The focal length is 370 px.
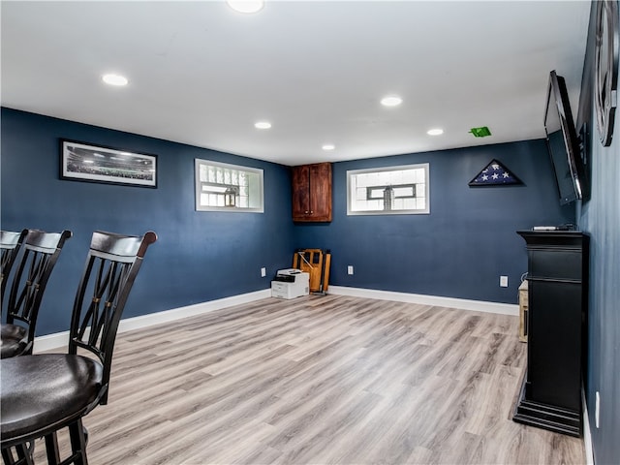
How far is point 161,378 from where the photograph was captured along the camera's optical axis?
274 cm

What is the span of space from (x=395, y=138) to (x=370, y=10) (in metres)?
2.73

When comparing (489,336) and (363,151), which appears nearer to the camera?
(489,336)

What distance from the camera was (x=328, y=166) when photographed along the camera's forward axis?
6027 millimetres

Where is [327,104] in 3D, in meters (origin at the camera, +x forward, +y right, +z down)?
(3.16, 0.15, -1.10)

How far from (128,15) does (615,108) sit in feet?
6.77

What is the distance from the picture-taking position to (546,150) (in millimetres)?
4398

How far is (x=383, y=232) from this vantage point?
18.5 ft

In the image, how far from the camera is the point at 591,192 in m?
2.04

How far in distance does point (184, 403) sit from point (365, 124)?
2.98 m

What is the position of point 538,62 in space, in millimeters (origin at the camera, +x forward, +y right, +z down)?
(2375, 1467, -1093)

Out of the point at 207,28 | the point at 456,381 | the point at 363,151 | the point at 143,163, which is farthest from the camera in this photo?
the point at 363,151

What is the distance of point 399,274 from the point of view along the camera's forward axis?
5.50 meters

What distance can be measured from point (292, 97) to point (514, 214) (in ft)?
10.8

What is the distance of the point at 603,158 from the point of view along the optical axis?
147 centimetres

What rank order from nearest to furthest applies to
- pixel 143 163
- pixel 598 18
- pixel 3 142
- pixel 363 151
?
1. pixel 598 18
2. pixel 3 142
3. pixel 143 163
4. pixel 363 151

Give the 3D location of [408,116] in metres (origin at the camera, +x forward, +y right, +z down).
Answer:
(3.54, 0.94, -1.11)

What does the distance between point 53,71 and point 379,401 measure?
10.0 feet

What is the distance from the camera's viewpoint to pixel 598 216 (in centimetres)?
168

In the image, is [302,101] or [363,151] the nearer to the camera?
[302,101]

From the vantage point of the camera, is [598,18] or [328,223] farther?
[328,223]

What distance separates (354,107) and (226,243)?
2812mm

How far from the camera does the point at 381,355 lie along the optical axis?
3.22m
